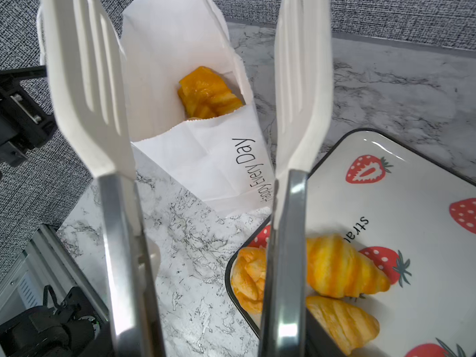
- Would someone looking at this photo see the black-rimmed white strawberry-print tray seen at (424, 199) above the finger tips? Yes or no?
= yes
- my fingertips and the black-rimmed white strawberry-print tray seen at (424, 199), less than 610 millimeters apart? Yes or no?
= yes
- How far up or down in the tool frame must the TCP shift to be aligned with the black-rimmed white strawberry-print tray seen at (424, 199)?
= 93 millimeters down
